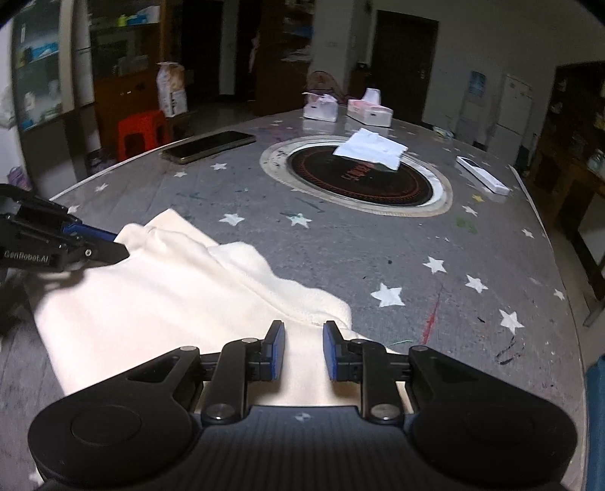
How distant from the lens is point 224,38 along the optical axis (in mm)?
3592

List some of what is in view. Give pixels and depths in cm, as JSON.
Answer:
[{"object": "phone", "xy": [208, 147], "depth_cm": 43.0}, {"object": "cream garment", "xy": [170, 302], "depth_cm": 17.1}, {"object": "starred desk", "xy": [397, 246], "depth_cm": 27.2}, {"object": "white cloth", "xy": [373, 148], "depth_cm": 50.7}]

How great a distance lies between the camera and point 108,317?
0.153 metres

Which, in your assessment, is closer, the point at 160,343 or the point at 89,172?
the point at 160,343

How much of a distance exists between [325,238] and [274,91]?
152.37 inches

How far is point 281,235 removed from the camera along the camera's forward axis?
26.6 centimetres

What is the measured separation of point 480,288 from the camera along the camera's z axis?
233mm

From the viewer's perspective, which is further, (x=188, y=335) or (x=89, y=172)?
(x=89, y=172)

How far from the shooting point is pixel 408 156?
51.8cm

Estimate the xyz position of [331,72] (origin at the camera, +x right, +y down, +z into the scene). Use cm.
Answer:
(43.5, -280.5, 348.4)

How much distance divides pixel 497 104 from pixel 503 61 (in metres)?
0.814

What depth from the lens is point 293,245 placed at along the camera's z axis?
0.255 meters

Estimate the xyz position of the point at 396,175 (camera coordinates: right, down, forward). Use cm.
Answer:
(15.5, -14.1, 43.1)

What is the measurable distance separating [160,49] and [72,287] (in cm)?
248.7

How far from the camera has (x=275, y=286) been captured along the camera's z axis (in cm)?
18.6

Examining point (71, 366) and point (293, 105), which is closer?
point (71, 366)

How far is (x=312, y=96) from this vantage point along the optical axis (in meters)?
0.695

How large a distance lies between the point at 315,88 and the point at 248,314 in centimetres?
436.3
